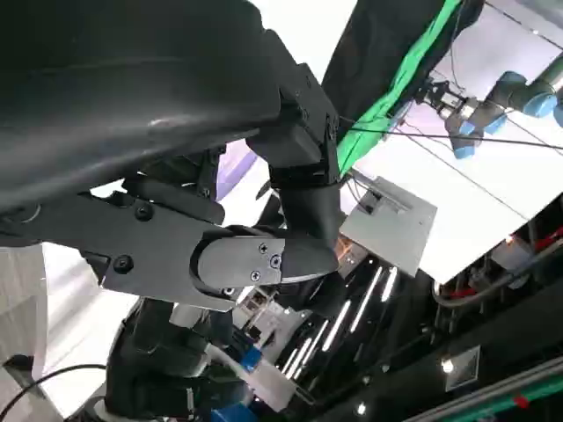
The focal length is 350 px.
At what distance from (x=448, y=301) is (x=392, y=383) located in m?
1.215

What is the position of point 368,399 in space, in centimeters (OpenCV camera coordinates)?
(101.5, 233.3, 426.2)

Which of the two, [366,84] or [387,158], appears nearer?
[366,84]

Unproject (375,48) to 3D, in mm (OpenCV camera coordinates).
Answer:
(188, -347, 728)

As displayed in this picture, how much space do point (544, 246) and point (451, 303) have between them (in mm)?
1179

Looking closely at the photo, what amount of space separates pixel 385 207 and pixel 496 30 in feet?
3.661

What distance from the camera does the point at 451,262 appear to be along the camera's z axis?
2.296 metres

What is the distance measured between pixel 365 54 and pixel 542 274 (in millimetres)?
3477

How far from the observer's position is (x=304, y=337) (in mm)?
6361

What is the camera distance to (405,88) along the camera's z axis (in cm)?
107.5

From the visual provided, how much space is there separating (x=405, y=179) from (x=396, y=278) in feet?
12.799

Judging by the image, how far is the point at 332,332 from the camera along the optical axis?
6.101 m

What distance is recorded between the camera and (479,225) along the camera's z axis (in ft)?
6.878

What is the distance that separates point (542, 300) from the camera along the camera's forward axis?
8.739ft

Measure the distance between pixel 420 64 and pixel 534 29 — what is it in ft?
3.808

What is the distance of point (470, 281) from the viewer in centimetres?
414.9

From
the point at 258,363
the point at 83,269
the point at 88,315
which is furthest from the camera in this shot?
the point at 258,363

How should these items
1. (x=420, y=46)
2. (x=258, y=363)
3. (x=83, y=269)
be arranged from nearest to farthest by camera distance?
(x=83, y=269) → (x=420, y=46) → (x=258, y=363)

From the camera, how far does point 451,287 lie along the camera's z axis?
452.1 cm

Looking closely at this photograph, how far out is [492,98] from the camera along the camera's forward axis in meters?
1.090

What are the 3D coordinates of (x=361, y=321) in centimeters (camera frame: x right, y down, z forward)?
(130.0, 188.1, 594.2)

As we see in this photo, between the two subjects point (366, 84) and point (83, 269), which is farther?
point (366, 84)
